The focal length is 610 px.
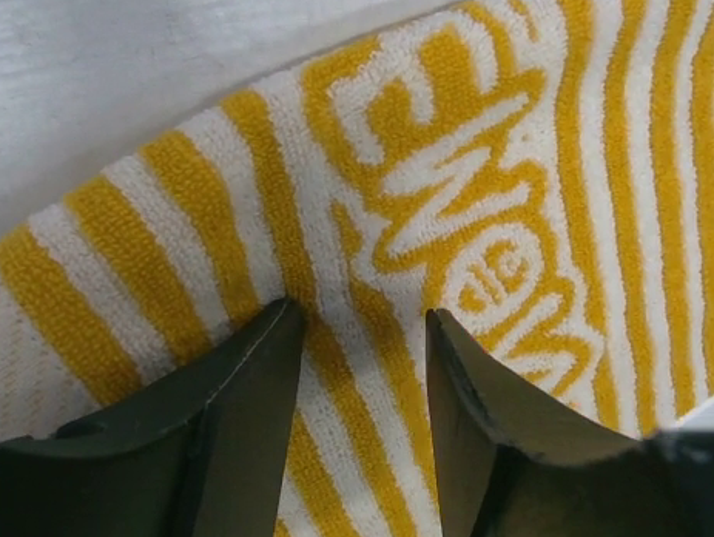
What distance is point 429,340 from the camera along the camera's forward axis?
0.135 m

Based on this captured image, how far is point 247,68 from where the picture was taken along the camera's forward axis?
128 mm

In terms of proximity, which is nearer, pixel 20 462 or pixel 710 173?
pixel 20 462

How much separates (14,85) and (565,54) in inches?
4.70

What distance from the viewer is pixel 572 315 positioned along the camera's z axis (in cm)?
17.6

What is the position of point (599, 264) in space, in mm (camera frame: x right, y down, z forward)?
(70, -1, 172)

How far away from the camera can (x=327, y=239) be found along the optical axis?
0.141m

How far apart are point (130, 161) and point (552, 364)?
129 mm

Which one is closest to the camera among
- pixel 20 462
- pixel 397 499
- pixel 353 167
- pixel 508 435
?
pixel 20 462

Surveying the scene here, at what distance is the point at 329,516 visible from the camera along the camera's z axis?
0.558 feet

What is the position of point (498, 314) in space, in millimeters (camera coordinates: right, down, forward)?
(39, 12, 165)

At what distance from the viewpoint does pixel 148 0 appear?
119 millimetres

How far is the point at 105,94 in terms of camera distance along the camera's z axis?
12.2 centimetres

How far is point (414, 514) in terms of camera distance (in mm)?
186

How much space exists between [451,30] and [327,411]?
3.81 inches

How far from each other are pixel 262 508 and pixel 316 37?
0.314 ft

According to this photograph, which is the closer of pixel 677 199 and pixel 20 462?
pixel 20 462

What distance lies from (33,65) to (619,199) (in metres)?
0.146

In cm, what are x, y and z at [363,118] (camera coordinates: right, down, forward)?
(0.1, -3.3, 13.1)

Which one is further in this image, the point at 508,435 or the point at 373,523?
the point at 373,523

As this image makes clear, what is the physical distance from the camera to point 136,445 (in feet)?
0.214

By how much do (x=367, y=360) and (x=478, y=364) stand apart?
57mm

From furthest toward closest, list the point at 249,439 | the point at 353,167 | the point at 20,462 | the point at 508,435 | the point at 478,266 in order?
the point at 478,266 → the point at 353,167 → the point at 249,439 → the point at 508,435 → the point at 20,462
